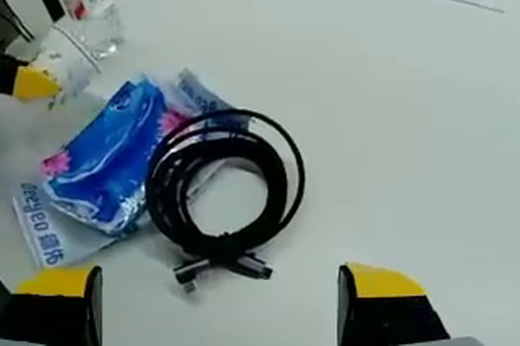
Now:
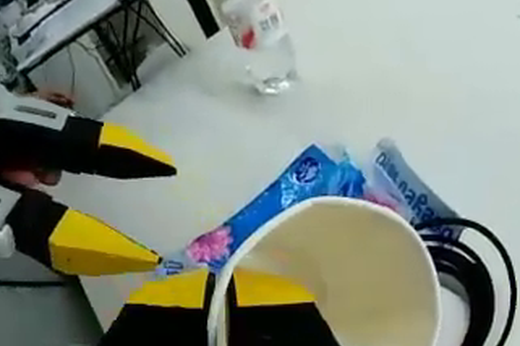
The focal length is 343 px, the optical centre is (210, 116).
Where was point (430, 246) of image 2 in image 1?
[218, 136]
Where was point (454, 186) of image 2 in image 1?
[247, 99]
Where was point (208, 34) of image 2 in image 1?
[54, 20]
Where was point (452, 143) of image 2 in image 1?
[247, 70]
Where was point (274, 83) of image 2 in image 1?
[103, 48]
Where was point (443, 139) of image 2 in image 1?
[239, 69]
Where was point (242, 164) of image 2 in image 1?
[78, 110]
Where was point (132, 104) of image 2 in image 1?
out of view
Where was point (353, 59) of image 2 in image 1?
[172, 22]
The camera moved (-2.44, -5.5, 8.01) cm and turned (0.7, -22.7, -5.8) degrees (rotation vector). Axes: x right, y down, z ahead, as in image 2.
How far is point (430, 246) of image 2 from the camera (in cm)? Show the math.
Same point in image 1: (218, 136)
Lens distortion: too large to triangulate
Depth by eye ≈ 16.9 cm
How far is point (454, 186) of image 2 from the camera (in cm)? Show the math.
Same point in image 1: (247, 99)
Lens distortion: too large to triangulate
Depth by eye ≈ 20.6 cm
